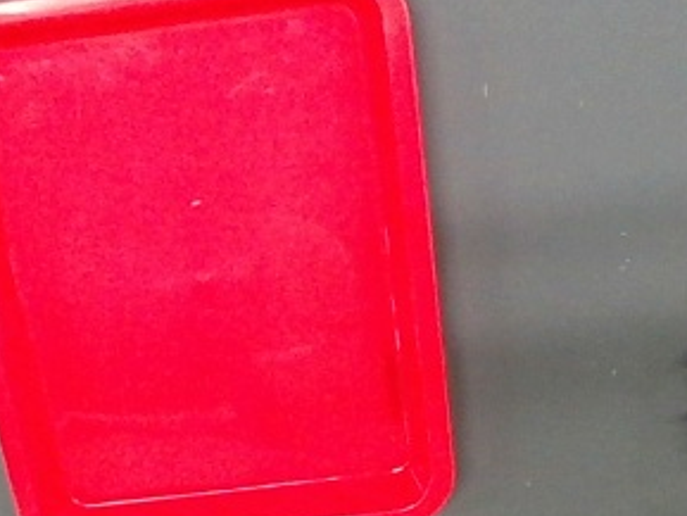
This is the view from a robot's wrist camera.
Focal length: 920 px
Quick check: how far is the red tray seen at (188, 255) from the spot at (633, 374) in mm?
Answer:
Around 277 mm
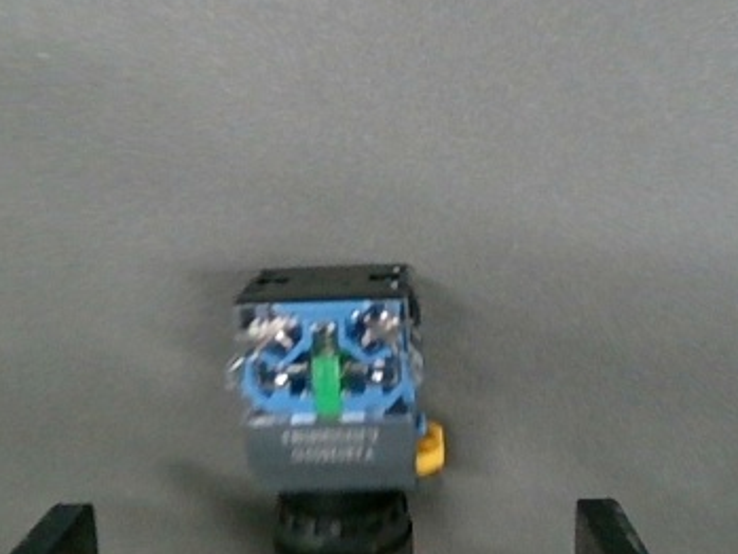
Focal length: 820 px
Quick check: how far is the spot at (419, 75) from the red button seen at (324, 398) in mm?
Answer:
Around 67 mm
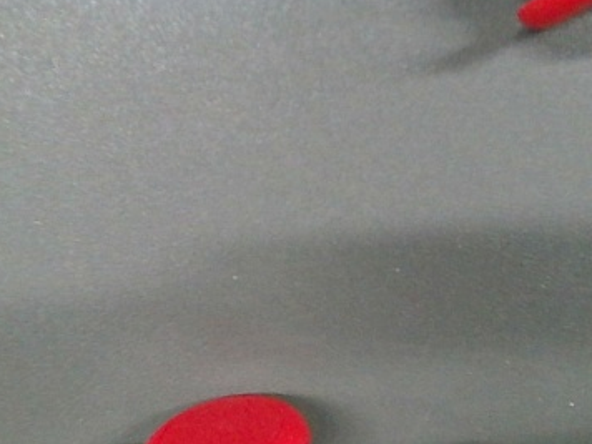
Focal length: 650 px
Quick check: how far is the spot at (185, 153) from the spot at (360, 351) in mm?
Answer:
Around 64 mm
